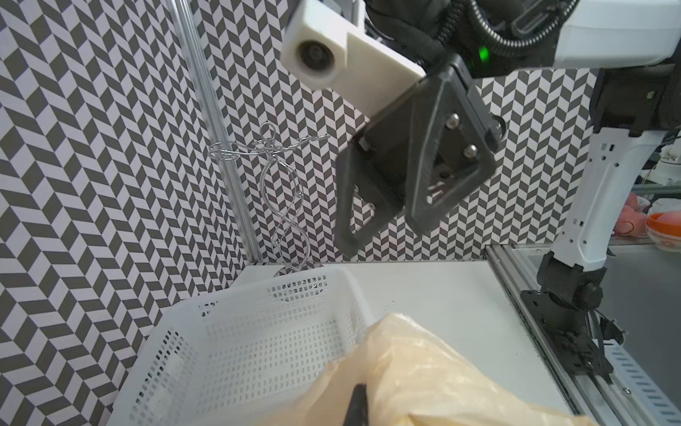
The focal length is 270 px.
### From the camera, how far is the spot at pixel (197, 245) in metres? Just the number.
0.645

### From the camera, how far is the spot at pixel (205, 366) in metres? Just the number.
0.491

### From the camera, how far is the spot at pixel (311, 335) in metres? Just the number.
0.532

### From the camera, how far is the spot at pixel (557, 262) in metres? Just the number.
0.422

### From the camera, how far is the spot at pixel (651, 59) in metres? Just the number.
0.275

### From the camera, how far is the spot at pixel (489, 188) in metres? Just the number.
0.688

